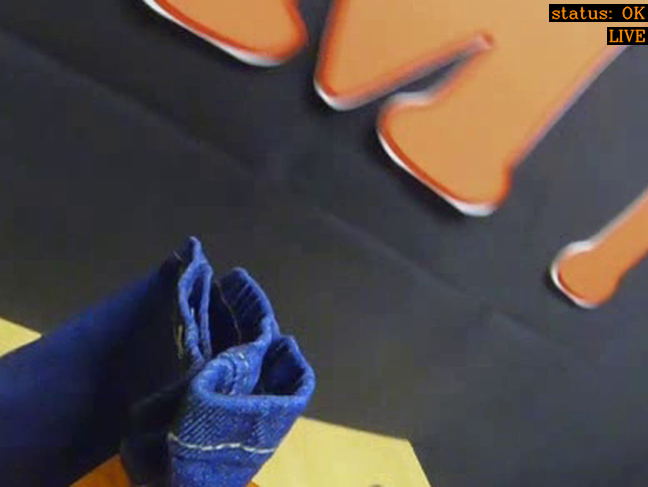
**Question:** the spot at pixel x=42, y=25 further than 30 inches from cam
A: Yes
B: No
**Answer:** B

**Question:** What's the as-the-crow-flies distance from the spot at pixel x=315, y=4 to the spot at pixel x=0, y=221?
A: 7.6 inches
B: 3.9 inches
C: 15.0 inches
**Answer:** C

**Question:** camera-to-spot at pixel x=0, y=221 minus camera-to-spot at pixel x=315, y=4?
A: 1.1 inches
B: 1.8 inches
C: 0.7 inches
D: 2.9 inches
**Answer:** D

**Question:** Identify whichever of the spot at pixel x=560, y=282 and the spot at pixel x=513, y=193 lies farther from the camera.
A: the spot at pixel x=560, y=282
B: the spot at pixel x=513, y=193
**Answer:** A

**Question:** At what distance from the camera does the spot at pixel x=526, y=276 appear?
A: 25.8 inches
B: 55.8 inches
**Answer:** A

